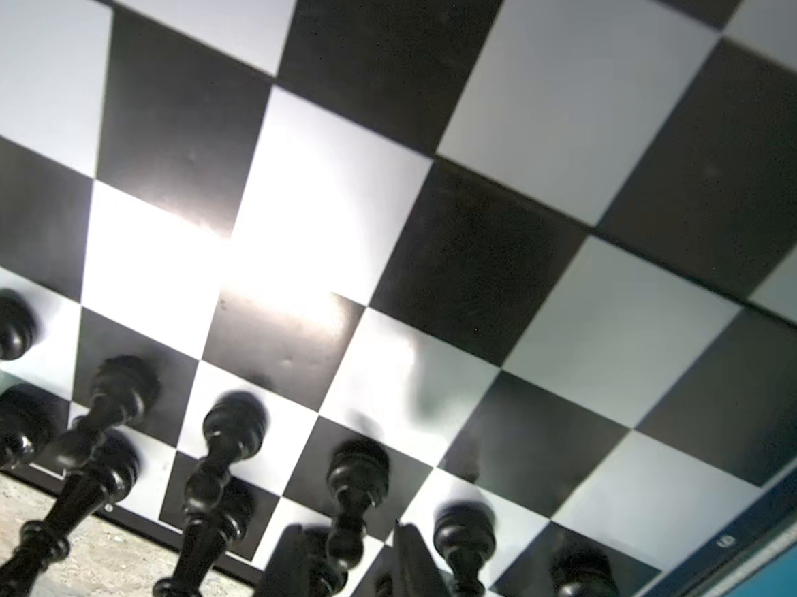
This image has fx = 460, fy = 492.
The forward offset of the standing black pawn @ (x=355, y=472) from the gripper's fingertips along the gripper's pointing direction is 0.020 m.
